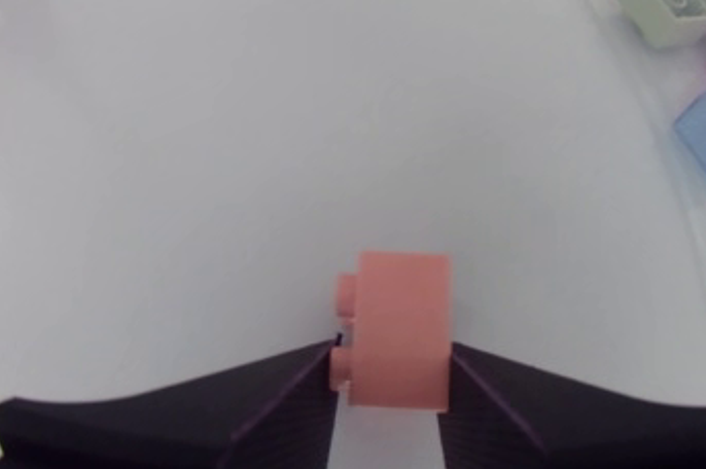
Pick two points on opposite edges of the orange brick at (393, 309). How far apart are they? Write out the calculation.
Physical span ≈ 3.2 cm
Edges: (386, 408), (398, 250)
Span in pixels = √((398 − 386)² + (408 − 250)²) = 158 px
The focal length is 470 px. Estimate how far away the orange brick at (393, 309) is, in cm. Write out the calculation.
Distance = focal length × physical span ÷ span in pixels = 470 × 3.2 ÷ 158 = 9.5 cm
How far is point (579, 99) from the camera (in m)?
0.15
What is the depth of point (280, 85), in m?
0.14
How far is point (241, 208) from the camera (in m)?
0.13
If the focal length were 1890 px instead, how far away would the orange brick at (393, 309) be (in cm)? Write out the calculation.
Distance = focal length × physical span ÷ span in pixels = 1890 × 3.2 ÷ 158 = 38.3 cm
